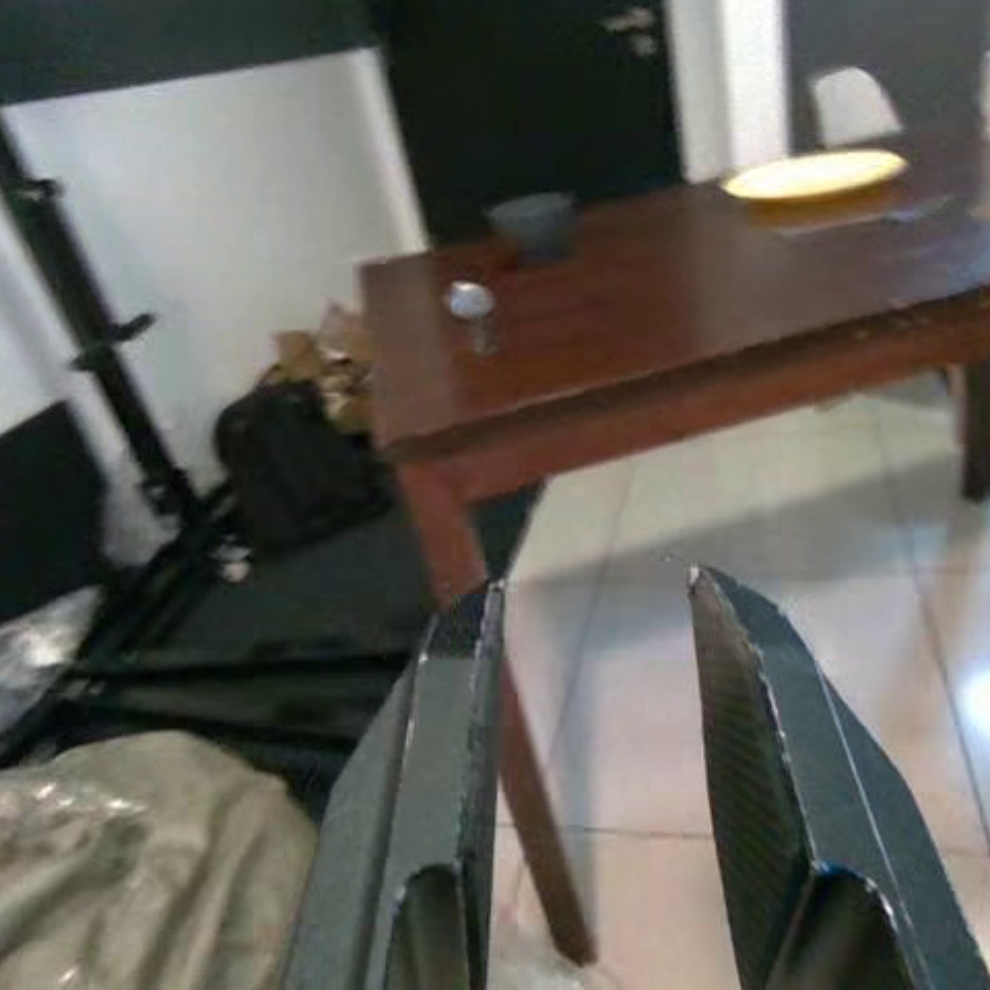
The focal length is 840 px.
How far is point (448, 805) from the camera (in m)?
0.07
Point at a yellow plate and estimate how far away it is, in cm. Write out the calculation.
Location: (821, 174)
Endpoints: (725, 190), (904, 160)
Apparent span = sqrt((904 - 725)**2 + (190 - 160)**2) = 181 px
Physical span ~ 20.0 cm
Distance from the camera = focal length * physical span / apparent span = 840 * 20.0 / 181 = 92.8 cm
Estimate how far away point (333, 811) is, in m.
0.07
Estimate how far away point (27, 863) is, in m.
0.64
